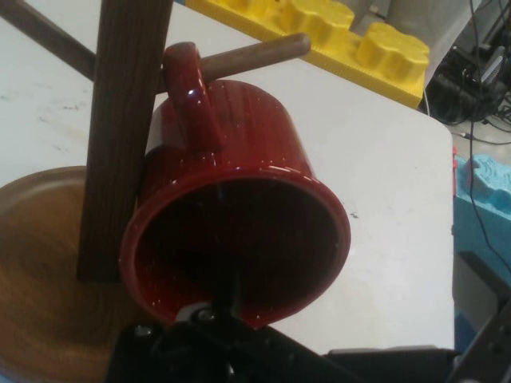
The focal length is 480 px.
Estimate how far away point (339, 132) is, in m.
0.481
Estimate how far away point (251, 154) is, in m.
0.192
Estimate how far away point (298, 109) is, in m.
0.489
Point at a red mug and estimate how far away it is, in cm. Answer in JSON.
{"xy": [233, 199], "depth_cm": 27.1}
